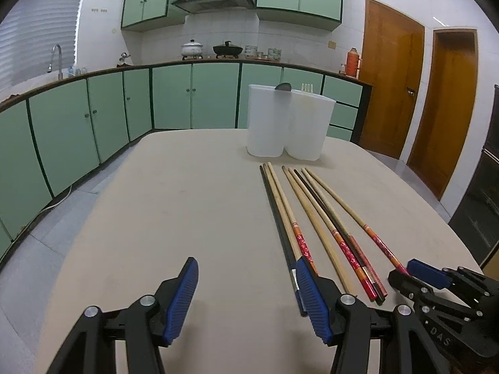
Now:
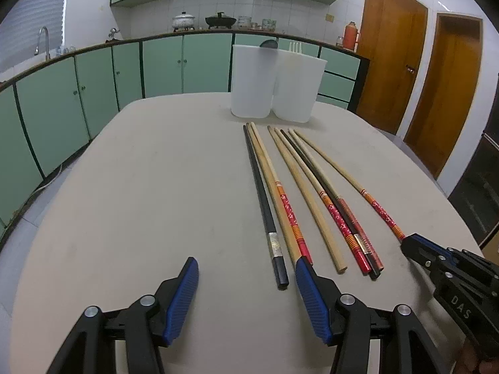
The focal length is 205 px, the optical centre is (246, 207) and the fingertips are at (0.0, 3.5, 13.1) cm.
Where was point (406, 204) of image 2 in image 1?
[407, 235]
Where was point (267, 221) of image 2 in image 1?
[290, 260]
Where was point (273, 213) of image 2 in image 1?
[292, 253]
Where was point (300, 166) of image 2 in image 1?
[314, 207]
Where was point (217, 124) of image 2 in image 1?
[235, 164]
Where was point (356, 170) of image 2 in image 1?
[363, 206]
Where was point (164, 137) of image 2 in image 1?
[188, 176]
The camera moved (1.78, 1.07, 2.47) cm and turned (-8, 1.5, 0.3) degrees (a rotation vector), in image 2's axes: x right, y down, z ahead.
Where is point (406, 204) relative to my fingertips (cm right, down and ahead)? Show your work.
Match in image 1: (407, 235)
Lens distortion: too large to triangulate
Depth by eye: about 20.1 cm
Right of the camera: about 20.4 cm
Down from the camera: about -0.4 cm
Offset = (right, down, depth) - fingertips = (20.4, -0.4, 20.1) - (0.0, 3.5, 13.1) = (20.4, -3.9, 7.0) cm
If I closed now, would that point be between the fingertips? no
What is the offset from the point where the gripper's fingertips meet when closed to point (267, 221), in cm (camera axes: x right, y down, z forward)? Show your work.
Match in image 1: (290, 260)
Lens distortion: too large to triangulate
Depth by eye: about 15.5 cm
Right of the camera = (x - centre x) * depth / focal length = (267 - 246) * 15.5 / 205 = 1.6 cm
Down from the camera = (y - centre y) * depth / focal length = (221 - 207) * 15.5 / 205 = 1.1 cm
Offset = (right, down, depth) - fingertips = (1.6, 1.1, 15.5) - (0.0, 3.5, 13.1) = (1.6, -2.4, 2.4) cm
If I closed now, would that point be between the fingertips? no
